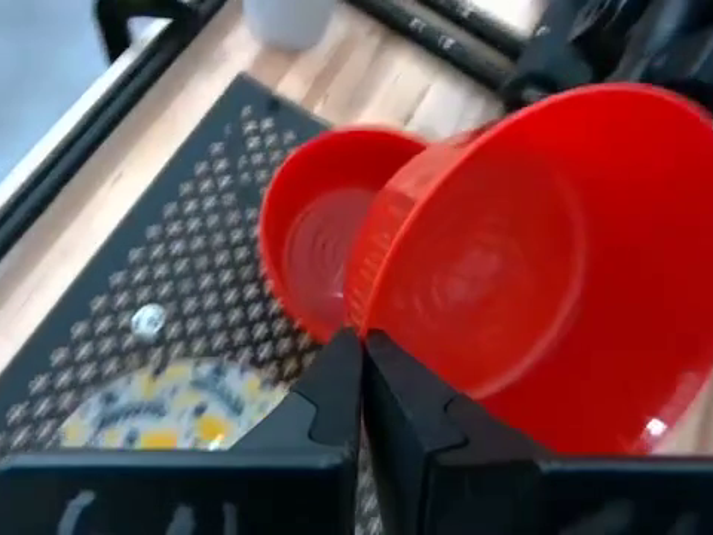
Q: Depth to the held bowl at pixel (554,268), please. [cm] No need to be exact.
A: 17 cm
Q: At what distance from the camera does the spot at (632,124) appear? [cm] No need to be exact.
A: 13 cm
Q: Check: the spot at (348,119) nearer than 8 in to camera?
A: no
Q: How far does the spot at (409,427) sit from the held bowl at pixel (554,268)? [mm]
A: 121 mm
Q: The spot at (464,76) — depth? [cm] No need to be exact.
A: 56 cm
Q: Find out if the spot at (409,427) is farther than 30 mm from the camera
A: yes
